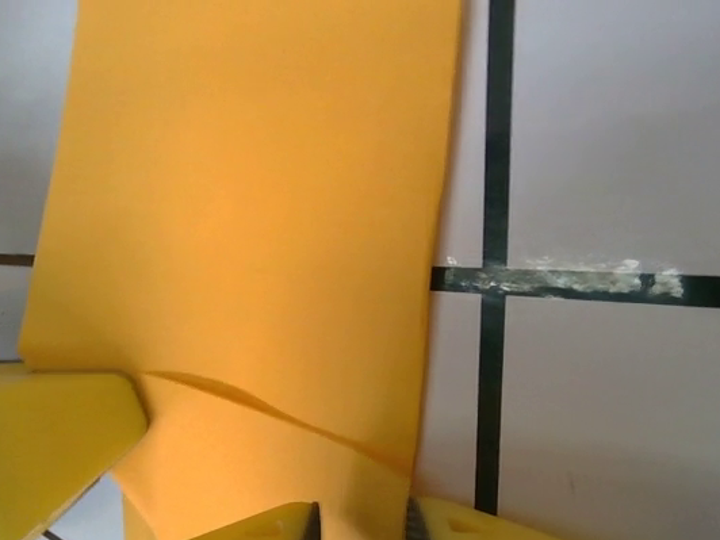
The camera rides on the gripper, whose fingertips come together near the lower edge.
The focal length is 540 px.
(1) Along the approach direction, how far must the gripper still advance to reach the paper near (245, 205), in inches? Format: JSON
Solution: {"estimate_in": 1.6}
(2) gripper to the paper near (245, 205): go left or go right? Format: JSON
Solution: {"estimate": "left"}
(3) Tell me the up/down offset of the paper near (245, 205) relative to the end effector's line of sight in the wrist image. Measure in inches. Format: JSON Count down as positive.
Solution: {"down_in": -1.8}
